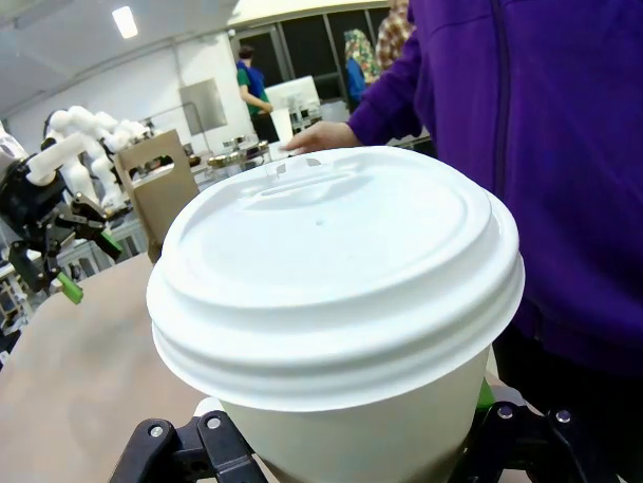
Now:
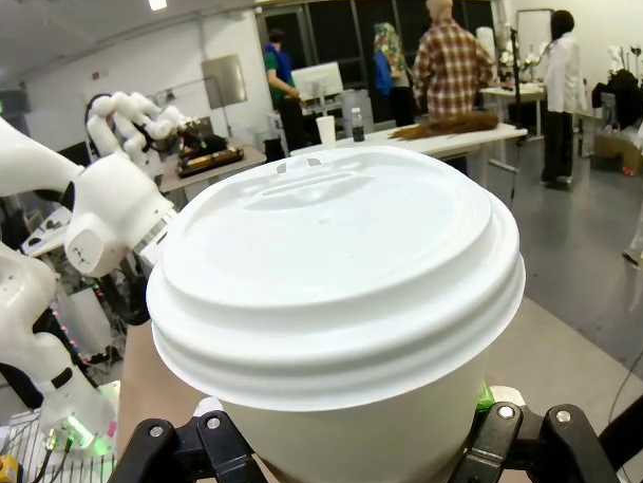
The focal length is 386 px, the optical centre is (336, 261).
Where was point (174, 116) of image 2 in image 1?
[132, 128]
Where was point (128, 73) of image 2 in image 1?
[107, 104]
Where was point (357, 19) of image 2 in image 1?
[331, 35]
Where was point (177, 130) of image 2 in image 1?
[136, 141]
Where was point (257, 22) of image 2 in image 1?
[231, 45]
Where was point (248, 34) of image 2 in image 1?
[223, 57]
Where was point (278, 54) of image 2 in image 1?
[248, 70]
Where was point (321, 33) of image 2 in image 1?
[296, 51]
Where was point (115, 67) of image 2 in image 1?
[94, 99]
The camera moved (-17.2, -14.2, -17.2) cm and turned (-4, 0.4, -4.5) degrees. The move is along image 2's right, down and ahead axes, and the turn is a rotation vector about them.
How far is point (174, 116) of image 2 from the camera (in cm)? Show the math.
Match in image 1: (132, 128)
Lens distortion: too large to triangulate
Depth ≈ 200.4 cm
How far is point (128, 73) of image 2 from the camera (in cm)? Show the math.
Match in image 1: (107, 104)
Lens distortion: too large to triangulate
Depth ≈ 498.5 cm
